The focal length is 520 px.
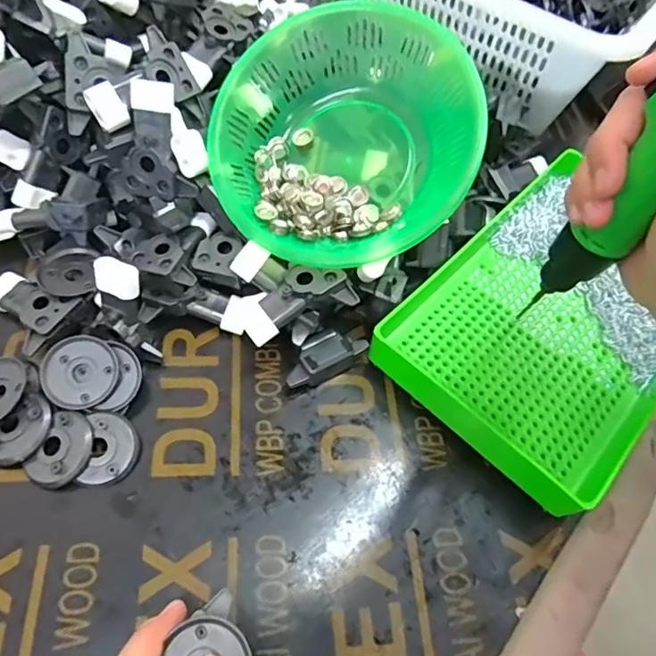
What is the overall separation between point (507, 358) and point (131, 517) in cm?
24.8

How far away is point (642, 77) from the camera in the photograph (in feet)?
0.730

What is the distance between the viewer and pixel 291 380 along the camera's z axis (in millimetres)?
319

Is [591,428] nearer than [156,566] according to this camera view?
No

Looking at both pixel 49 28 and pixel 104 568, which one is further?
pixel 49 28

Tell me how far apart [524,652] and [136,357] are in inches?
10.35

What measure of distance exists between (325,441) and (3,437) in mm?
182

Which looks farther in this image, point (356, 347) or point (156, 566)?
point (356, 347)

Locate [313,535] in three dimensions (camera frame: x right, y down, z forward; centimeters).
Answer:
(-0.8, 11.5, 28.6)

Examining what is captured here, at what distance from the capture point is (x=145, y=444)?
0.982 feet

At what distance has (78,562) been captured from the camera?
0.866ft

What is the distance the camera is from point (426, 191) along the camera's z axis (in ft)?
1.064

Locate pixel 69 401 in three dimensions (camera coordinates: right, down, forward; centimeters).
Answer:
(-15.0, 4.3, 29.5)

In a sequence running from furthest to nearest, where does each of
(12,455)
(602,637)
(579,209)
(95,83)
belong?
(602,637) > (95,83) > (12,455) > (579,209)

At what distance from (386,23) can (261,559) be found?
0.318 m

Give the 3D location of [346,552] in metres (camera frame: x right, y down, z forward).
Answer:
(0.010, 0.123, 0.282)

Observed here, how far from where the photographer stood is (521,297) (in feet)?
1.219

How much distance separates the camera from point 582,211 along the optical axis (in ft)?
0.828

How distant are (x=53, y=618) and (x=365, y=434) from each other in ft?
0.624

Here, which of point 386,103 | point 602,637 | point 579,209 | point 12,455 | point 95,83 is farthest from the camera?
point 602,637

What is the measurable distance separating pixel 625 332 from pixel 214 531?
0.957 feet

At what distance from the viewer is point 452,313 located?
357 mm

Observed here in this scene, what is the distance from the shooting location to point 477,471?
1.038ft
